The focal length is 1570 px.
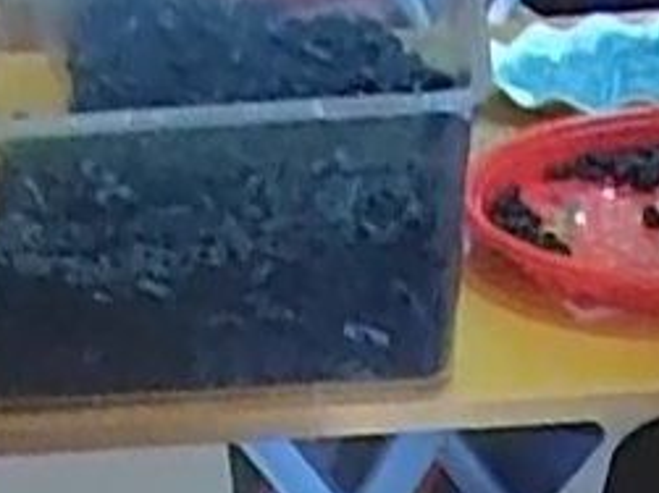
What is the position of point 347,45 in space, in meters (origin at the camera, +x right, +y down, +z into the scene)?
(0.013, -0.139, 1.096)

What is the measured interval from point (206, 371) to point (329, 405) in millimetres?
58

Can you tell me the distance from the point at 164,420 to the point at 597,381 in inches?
7.80

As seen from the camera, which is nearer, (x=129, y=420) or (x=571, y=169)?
(x=129, y=420)

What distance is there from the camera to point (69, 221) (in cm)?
86.8

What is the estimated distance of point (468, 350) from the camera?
2.418ft

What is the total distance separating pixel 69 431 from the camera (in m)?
0.72

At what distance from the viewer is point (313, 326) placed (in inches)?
27.30

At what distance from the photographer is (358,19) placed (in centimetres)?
110.9

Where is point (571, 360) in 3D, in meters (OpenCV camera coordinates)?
(0.114, 0.054, 0.735)

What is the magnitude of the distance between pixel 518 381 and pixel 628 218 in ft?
0.46

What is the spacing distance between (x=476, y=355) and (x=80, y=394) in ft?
0.61

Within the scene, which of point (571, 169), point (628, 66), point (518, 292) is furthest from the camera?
point (628, 66)

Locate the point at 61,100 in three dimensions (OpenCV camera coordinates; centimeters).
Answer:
(-16.5, -9.0, 97.6)

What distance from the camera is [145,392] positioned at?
0.71 metres

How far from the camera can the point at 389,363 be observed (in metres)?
0.70

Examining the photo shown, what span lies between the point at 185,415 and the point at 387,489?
46.5 centimetres

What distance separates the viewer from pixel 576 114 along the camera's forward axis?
3.227 feet

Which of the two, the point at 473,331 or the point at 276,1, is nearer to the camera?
the point at 473,331

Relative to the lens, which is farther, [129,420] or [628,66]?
[628,66]

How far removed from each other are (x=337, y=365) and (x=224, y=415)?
0.06m

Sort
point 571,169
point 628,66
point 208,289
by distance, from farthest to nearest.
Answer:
1. point 628,66
2. point 571,169
3. point 208,289

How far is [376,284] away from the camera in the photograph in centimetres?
68.0
